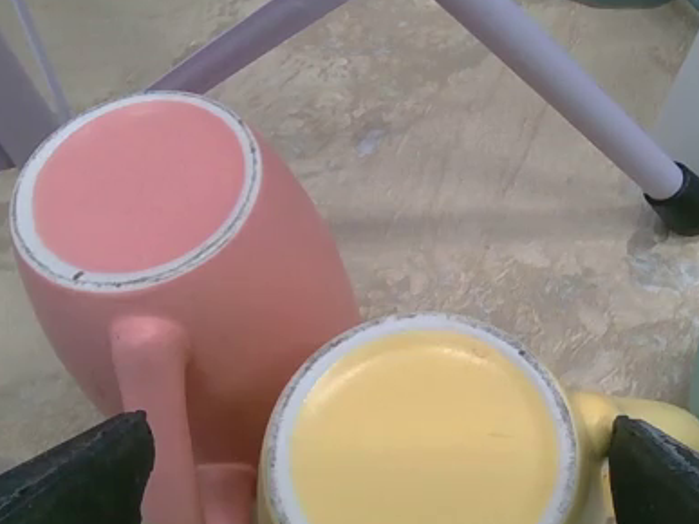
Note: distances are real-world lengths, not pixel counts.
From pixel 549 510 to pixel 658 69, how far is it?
0.246 meters

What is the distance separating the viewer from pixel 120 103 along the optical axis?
0.631ft

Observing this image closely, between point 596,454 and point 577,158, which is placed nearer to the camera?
point 596,454

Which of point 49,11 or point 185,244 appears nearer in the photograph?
point 185,244

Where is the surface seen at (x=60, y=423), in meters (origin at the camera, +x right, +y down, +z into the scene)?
(-0.095, 0.054, 0.262)

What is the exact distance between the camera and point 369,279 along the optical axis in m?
0.278

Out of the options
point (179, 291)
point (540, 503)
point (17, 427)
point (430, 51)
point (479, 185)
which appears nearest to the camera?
point (540, 503)

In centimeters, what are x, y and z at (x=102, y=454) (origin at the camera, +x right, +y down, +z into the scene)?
(-4.0, 3.1, 12.8)

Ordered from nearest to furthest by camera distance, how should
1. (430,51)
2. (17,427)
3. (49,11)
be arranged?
1. (17,427)
2. (430,51)
3. (49,11)

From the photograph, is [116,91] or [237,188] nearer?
[237,188]

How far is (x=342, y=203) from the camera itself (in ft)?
0.982

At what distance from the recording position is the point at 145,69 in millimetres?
355

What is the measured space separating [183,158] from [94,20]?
0.761ft

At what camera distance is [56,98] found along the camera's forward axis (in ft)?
1.146

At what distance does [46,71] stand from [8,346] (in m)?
0.132

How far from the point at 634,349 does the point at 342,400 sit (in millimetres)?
145

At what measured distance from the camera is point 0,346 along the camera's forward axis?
28.5cm

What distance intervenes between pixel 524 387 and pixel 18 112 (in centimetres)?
18.7

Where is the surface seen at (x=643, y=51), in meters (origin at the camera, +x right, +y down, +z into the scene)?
(0.125, -0.089, 0.324)

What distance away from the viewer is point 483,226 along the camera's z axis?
0.934 feet

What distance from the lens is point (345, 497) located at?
13.0 centimetres

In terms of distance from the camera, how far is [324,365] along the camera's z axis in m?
0.144

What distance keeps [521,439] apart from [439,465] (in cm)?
1.5
